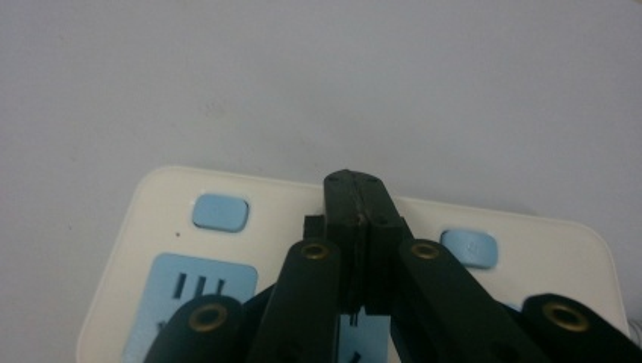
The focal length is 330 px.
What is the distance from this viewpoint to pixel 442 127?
16.4 centimetres

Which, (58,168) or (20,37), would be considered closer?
(58,168)

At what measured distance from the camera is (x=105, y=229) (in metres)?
0.140

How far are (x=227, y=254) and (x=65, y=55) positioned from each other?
0.160 metres

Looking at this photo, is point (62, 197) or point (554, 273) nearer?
point (554, 273)

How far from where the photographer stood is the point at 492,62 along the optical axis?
18.2 centimetres

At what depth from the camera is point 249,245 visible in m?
0.109

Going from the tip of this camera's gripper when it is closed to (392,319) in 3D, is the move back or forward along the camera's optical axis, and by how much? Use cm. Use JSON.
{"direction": "back", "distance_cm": 3.6}

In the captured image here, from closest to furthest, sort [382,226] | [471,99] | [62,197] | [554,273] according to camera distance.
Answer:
[382,226], [554,273], [62,197], [471,99]

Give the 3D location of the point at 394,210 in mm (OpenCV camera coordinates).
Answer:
(18, 7, 81)

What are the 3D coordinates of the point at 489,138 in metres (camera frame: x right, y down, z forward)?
(0.084, -0.021, 0.162)

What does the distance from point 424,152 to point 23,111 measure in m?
0.200

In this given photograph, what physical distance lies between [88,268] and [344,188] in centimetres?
11.4

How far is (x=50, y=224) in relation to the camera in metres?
0.140

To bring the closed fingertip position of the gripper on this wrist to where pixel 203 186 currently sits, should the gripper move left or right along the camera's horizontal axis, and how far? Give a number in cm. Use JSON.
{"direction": "left", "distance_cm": 5.0}

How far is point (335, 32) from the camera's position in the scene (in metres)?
0.189

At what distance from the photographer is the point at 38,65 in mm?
175

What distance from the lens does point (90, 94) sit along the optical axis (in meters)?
0.168

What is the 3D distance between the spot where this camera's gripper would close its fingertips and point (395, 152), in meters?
0.057

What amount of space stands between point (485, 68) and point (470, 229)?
0.365 feet

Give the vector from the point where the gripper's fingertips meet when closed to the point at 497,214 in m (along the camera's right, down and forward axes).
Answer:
(0.053, 0.005, 0.002)

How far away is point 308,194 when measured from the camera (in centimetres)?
11.7

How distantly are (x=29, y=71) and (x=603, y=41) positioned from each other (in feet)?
1.050

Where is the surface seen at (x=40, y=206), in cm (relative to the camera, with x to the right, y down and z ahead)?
(-12.3, 1.1, 14.3)

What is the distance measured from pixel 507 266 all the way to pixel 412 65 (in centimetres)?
11.8

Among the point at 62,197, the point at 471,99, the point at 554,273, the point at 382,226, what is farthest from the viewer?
the point at 471,99

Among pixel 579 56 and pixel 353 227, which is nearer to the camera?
pixel 353 227
